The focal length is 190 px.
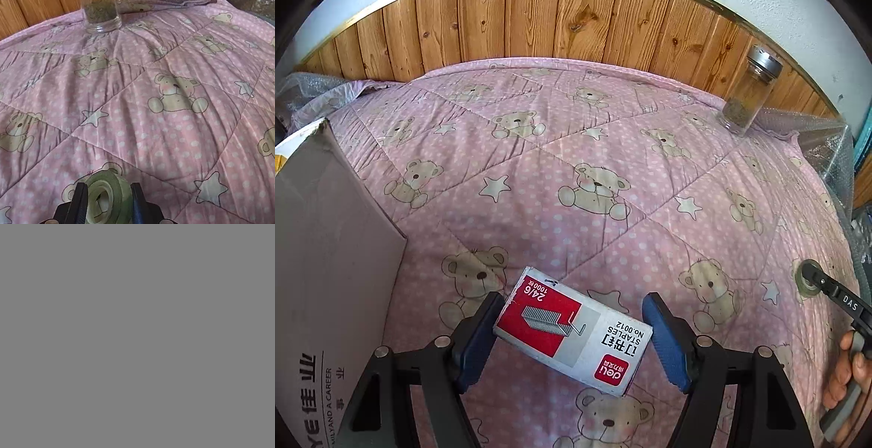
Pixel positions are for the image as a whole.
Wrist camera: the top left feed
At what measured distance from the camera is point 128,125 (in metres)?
0.164

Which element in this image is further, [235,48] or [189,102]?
[235,48]

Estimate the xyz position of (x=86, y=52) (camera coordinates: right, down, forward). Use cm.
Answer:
(-7.3, -9.1, 26.3)

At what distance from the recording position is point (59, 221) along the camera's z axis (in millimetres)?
66

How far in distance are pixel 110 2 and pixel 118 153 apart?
26.9cm

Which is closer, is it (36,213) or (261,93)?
(36,213)

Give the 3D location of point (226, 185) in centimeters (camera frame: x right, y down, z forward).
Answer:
(6.9, 5.1, 12.1)

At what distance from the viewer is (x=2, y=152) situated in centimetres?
15.4

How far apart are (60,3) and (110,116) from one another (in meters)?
0.335

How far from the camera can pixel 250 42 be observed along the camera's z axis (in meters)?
0.264

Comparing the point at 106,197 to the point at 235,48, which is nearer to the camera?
the point at 106,197

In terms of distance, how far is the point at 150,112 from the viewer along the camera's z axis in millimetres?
172

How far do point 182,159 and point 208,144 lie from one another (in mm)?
27

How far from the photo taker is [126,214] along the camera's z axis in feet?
0.319

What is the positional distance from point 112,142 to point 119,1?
34.2 centimetres

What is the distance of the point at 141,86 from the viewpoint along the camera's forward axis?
198 millimetres

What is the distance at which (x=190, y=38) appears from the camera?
0.880 ft
